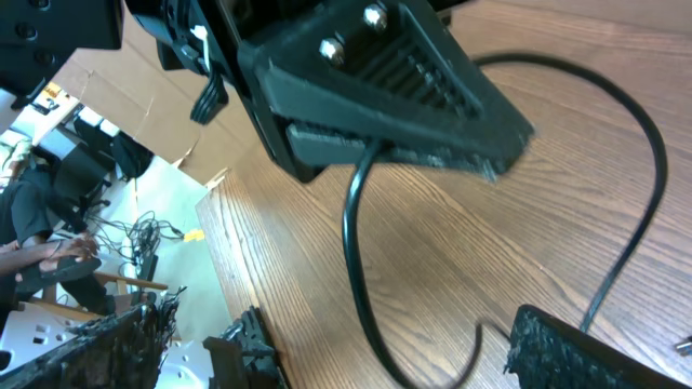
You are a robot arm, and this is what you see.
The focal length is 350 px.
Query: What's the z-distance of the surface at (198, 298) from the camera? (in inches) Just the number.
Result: 79.0
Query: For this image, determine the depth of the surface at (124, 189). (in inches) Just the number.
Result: 132.5
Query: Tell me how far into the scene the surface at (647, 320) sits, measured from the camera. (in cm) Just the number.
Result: 35.0
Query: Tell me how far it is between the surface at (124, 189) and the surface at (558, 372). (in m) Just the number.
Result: 3.931
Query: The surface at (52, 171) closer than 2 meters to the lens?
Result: no
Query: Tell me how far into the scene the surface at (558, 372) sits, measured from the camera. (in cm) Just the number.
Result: 7.7
